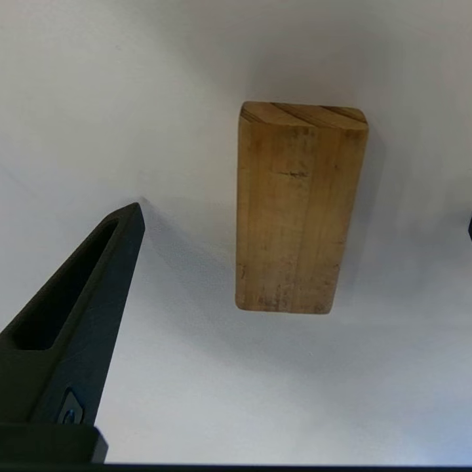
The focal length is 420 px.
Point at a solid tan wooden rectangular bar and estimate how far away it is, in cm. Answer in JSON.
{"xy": [301, 139], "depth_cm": 10.0}
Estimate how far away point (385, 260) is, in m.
0.141
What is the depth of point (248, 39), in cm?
10.3
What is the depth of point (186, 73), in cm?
10.8
